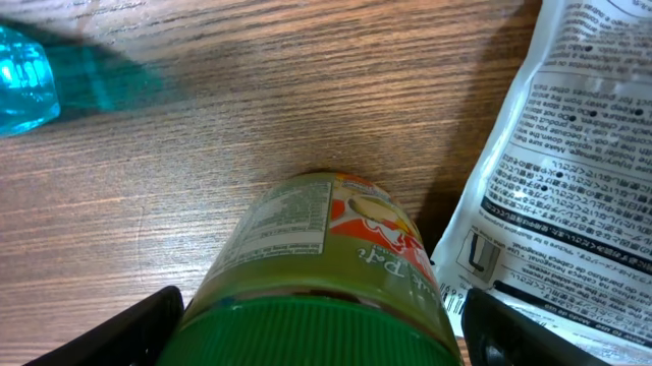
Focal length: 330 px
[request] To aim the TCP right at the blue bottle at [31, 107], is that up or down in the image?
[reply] up
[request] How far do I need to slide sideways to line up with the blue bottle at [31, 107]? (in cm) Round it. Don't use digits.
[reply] eight centimetres to the left
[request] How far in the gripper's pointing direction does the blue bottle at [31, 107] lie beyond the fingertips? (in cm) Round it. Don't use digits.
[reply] two centimetres
